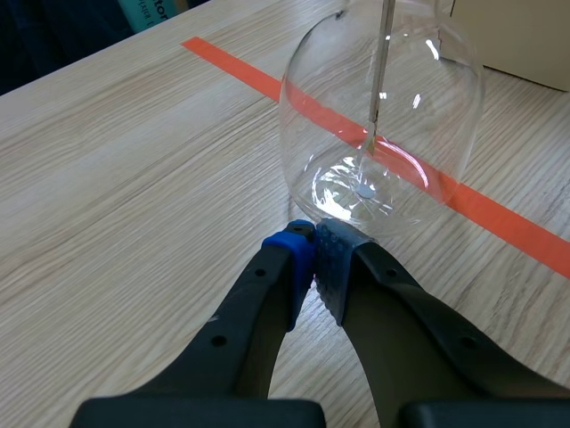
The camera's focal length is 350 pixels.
* **the spot at [377, 185] observed depth (m):** 0.203
* **camera range to the spot at [233, 262] (m):** 0.187
* **the spot at [120, 43] depth (from camera) (m):** 0.356
* **depth of the spot at [8, 185] (m):** 0.245
